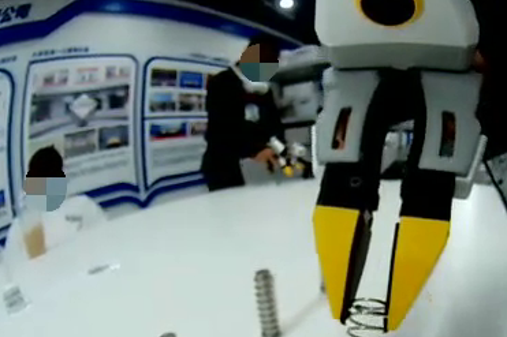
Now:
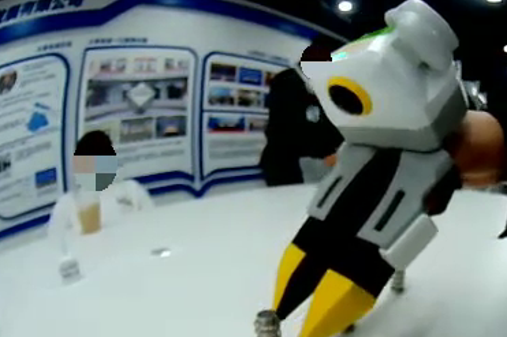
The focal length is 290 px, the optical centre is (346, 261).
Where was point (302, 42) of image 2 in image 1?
[242, 42]
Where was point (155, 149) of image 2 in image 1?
[98, 162]
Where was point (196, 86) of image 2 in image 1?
[137, 94]
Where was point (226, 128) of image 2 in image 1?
[168, 135]
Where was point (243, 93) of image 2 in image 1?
[185, 97]
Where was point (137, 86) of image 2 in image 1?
[79, 98]
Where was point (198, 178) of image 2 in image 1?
[143, 188]
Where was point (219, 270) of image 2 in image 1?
[152, 284]
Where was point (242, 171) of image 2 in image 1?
[185, 177]
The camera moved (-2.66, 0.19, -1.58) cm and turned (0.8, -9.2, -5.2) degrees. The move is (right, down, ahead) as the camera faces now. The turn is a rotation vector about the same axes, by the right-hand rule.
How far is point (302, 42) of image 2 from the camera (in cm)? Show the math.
In image 1: (242, 42)
Lens distortion: too large to triangulate
Depth ≈ 235.3 cm
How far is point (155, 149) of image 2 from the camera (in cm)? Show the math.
In image 1: (98, 162)
Lens distortion: too large to triangulate
Depth ≈ 167.5 cm
